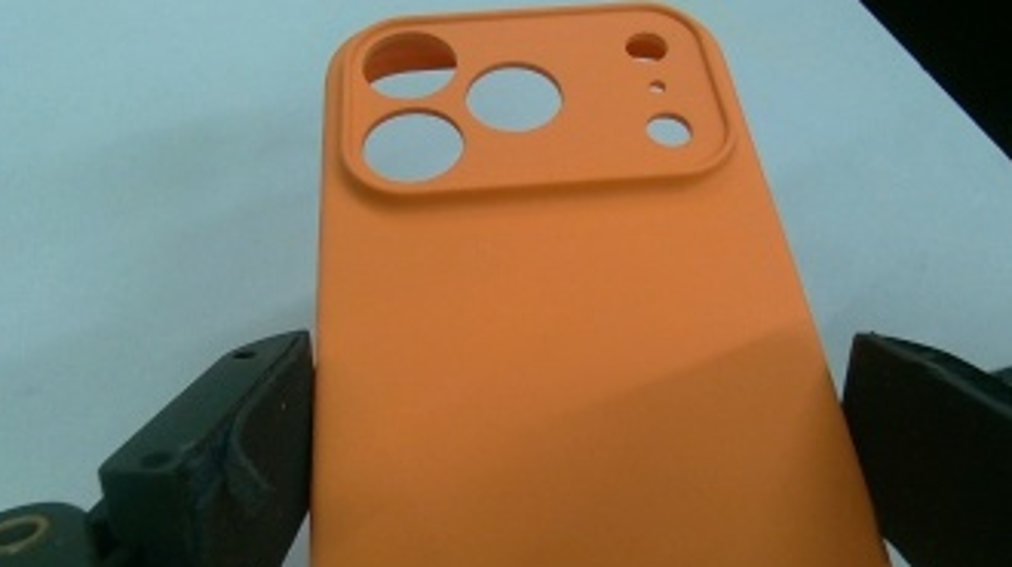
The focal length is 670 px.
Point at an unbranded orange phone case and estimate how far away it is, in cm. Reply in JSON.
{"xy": [602, 565], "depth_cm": 7.6}
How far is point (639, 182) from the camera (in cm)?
9.7
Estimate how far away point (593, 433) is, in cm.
8.1
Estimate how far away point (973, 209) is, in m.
0.32
